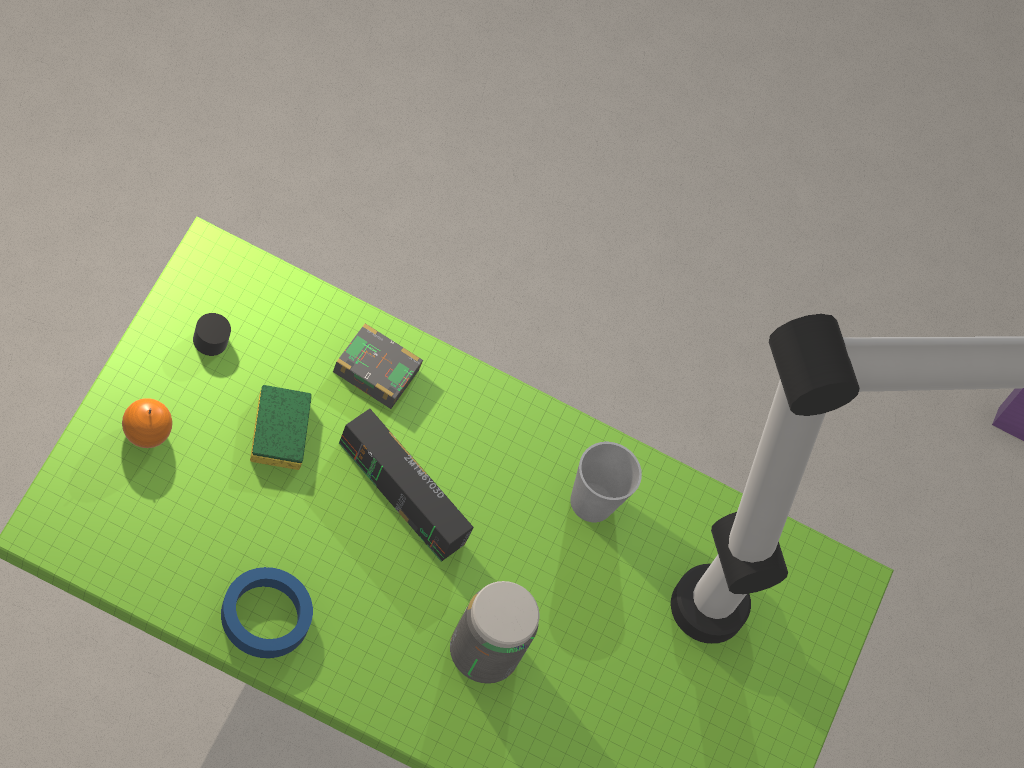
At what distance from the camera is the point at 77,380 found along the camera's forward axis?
407.6cm

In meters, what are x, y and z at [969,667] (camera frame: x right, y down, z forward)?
(0.712, 0.442, 4.191)

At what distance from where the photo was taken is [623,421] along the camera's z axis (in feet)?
13.963

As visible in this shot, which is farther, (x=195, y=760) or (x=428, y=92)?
(x=428, y=92)

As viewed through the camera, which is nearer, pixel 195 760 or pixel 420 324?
pixel 195 760

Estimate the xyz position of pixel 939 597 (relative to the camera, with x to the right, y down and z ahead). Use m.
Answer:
(0.673, 0.336, 4.237)

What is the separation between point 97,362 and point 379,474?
3.231 ft

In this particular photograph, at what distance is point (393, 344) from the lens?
333.4 centimetres

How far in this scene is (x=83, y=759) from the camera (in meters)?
3.806

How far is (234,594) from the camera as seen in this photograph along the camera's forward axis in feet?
10.299

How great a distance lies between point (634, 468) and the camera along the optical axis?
326.9 cm

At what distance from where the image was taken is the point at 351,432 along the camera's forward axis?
3.241 metres

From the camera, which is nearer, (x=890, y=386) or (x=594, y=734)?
(x=890, y=386)

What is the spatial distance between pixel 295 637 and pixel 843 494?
1397 mm

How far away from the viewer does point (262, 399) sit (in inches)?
128.45

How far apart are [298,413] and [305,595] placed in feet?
0.781

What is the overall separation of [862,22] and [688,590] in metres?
1.768
